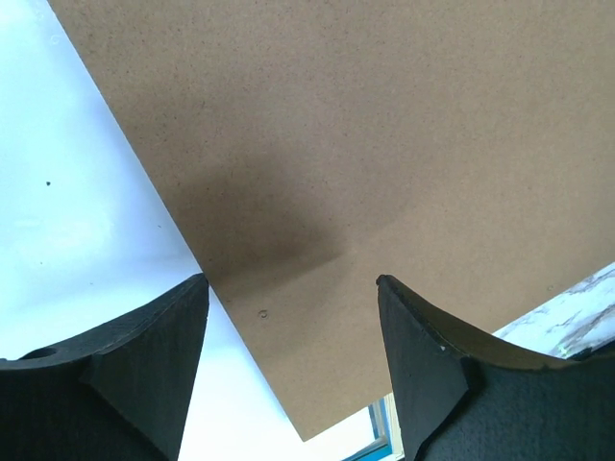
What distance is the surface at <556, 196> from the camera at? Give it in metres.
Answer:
I'd estimate 0.216 metres.
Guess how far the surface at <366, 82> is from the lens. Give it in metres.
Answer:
About 0.148 metres.
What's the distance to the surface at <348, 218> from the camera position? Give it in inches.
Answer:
I'd estimate 6.9 inches.
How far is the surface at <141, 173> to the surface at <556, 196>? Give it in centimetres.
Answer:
It comes to 22.0 centimetres.
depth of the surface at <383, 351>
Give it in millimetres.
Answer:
Depth: 224 millimetres.
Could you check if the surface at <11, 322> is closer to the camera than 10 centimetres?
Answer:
no
